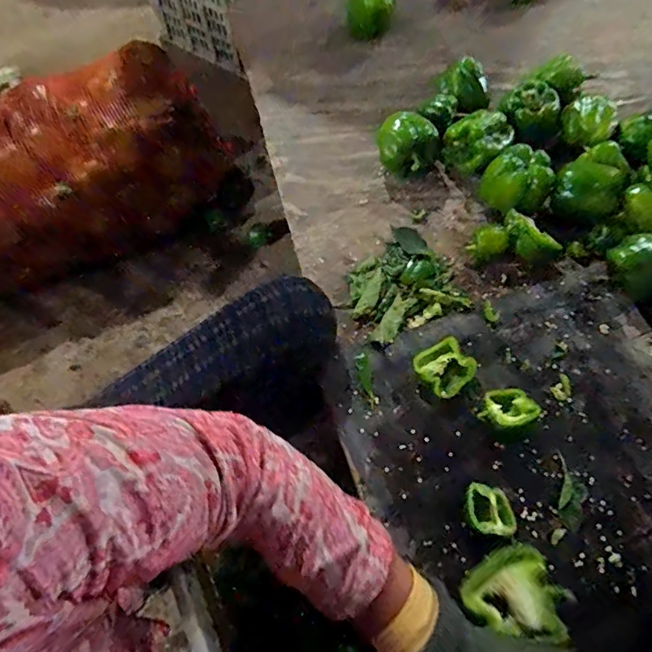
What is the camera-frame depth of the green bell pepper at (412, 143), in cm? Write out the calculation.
Opposite edges: (405, 110), (405, 176)
Real size across the line of sight ≈ 8.8 cm
Size in the image = 176 − 110 = 66 px
Focal length ≈ 470 px
Depth = focal length × real size ÷ size in the image = 470 × 8.8 ÷ 66 = 62.7 cm
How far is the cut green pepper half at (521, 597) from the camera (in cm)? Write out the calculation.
Opposite edges: (459, 594), (568, 594)
Real size across the line of sight ≈ 9.2 cm
Size in the image = 568 − 459 = 109 px
Depth = focal length × real size ÷ size in the image = 470 × 9.2 ÷ 109 = 39.7 cm
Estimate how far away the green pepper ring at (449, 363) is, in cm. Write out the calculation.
Opposite edges: (420, 351), (458, 394)
Real size across the line of sight ≈ 6.1 cm
Size in the image = √((458 − 420)² + (394 − 351)²) = 57 px
Depth = focal length × real size ÷ size in the image = 470 × 6.1 ÷ 57 = 50.3 cm
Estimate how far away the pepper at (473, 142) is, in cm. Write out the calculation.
Opposite edges: (445, 165), (503, 114)
Real size across the line of sight ≈ 10.4 cm
Size in the image = √((503 − 445)² + (165 − 114)²) = 77 px
Depth = focal length × real size ÷ size in the image = 470 × 10.4 ÷ 77 = 63.5 cm
